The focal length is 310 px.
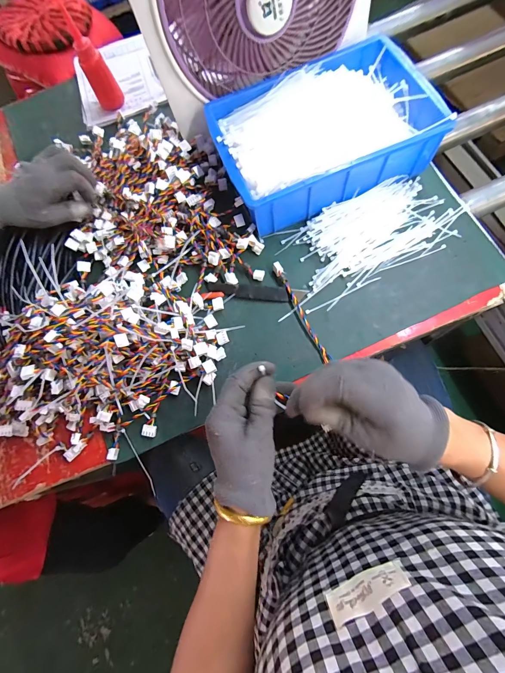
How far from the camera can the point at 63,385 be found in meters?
0.395

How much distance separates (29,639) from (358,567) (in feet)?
4.467

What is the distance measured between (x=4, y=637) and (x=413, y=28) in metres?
2.061

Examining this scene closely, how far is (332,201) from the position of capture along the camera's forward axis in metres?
0.460

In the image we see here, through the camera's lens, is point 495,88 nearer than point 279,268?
No

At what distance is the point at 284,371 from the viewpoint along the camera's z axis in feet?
1.375

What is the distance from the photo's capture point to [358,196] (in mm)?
464

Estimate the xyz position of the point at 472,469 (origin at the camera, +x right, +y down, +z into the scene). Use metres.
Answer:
(0.202, 0.122, 0.285)

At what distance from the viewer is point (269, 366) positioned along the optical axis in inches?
12.69

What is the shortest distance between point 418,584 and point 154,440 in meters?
0.320

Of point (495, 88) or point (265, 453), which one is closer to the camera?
point (265, 453)

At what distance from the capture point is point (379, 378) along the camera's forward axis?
26.4 cm

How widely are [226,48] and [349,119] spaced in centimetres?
19.5

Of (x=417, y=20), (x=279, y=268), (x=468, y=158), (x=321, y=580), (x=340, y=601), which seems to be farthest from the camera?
(x=468, y=158)

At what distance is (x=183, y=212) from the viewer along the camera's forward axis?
18.78 inches

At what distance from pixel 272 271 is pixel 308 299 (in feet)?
0.235

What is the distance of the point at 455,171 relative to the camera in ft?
2.506

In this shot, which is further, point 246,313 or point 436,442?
point 246,313

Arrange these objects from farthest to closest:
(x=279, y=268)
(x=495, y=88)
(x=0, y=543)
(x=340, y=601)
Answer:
1. (x=495, y=88)
2. (x=0, y=543)
3. (x=279, y=268)
4. (x=340, y=601)

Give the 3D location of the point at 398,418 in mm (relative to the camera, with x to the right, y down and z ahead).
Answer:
(119, 67, 252)

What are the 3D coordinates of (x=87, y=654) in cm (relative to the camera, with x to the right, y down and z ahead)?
(-51.7, 100.1, 97.5)

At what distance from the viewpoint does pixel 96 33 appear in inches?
41.07

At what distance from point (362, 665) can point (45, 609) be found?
131.8 centimetres
